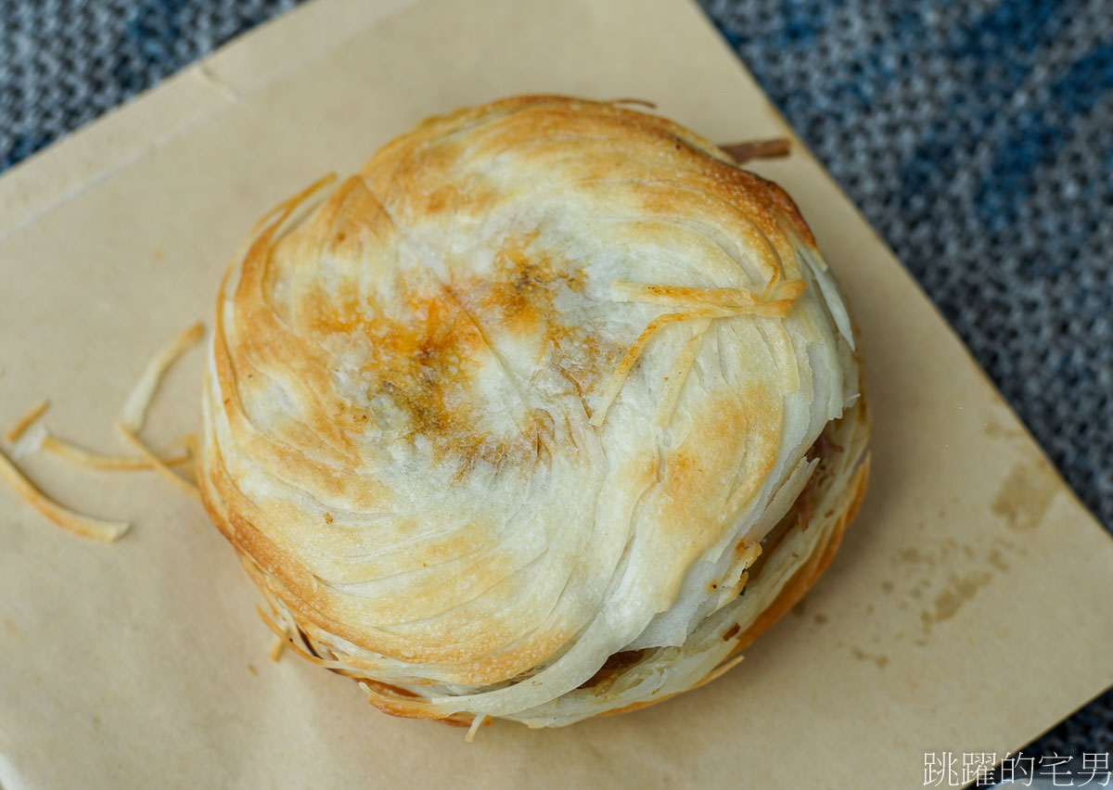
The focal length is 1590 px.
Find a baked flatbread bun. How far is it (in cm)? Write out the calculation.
Pixel: (534, 413)
Edges: (206, 485), (851, 346)
Size in pixels = sqrt((851 - 206)^2 + (485 - 346)^2) = 660 px
True size: about 9.0 cm
Distance from the camera = focal length * true size / size in pixels = 1590 * 9.0 / 660 = 21.7 cm
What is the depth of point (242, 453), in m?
0.220
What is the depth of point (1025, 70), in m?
0.294
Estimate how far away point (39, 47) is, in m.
0.286
